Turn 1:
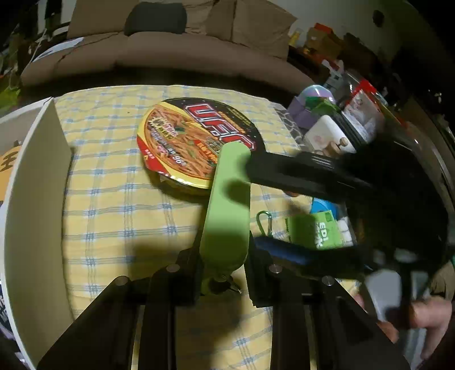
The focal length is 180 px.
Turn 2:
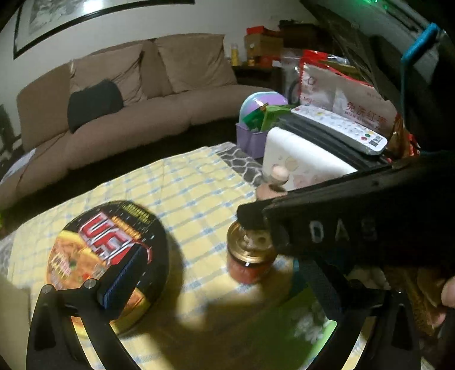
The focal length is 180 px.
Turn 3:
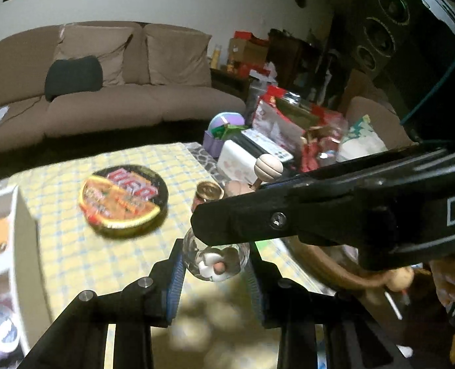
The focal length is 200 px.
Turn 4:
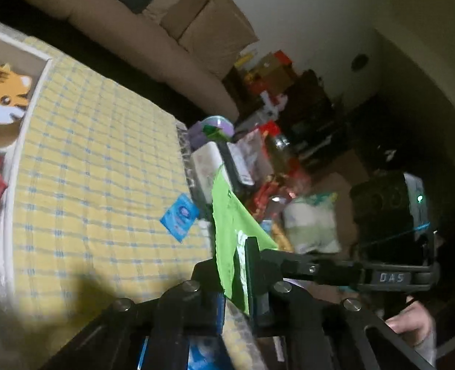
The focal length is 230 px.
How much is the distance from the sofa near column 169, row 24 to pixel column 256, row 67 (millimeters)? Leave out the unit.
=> 1088
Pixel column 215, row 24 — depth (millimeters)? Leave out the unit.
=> 1291
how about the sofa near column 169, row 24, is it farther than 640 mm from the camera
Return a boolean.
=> true
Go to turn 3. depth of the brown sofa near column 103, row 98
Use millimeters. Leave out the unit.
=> 846
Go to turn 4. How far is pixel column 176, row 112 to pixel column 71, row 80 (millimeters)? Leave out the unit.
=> 887
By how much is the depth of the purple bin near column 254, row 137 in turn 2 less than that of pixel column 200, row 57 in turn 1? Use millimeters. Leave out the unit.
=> 288
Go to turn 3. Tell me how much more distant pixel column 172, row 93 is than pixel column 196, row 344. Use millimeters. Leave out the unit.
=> 943
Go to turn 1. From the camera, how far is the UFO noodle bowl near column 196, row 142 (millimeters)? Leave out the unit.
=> 178
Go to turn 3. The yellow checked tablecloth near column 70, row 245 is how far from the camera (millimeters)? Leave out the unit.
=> 251
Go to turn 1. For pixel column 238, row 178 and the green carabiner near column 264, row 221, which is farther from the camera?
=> green carabiner near column 264, row 221
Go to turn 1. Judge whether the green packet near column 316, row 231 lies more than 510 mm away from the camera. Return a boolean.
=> false
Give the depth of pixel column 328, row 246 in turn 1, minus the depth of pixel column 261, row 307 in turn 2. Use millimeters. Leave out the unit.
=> 73
